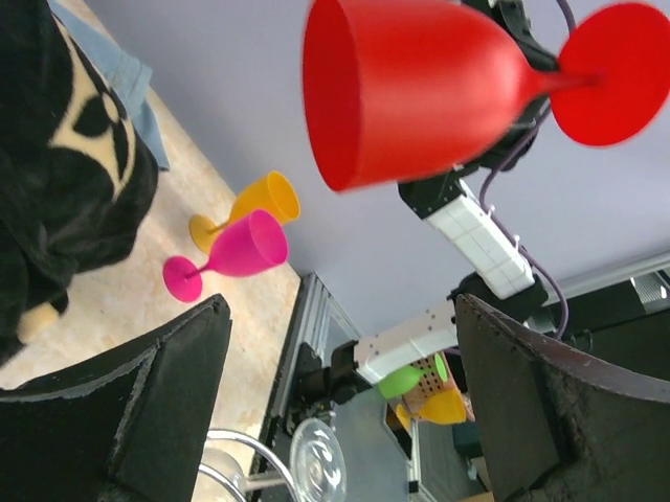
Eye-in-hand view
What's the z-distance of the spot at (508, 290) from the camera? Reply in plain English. Around 21.3in.
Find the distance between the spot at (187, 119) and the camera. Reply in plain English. Maybe 32.0in.
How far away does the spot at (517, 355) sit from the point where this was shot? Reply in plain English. It's about 3.7in away.
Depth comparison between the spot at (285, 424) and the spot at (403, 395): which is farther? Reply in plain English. It's the spot at (403, 395).
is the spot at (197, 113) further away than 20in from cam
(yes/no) yes
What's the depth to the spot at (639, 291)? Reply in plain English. It's 39.8in away.
